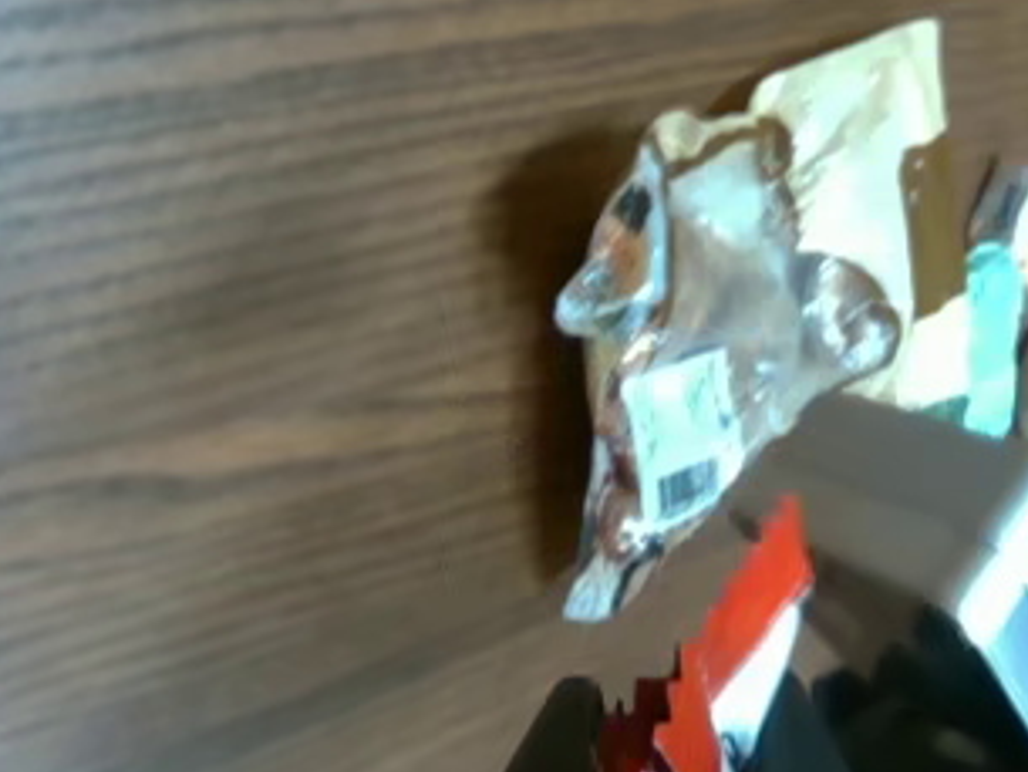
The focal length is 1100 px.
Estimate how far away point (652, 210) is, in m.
0.306
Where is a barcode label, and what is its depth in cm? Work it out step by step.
Position in the image: (679, 406)
Edges: (672, 363), (698, 512)
Size in pixels = √((698 - 672)² + (512 - 363)²) = 151 px
Physical size ≈ 4.9 cm
Depth = focal length · physical size / size in pixels = 1100 · 4.9 / 151 = 35.7 cm
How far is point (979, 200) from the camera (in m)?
0.521
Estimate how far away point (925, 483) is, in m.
0.134
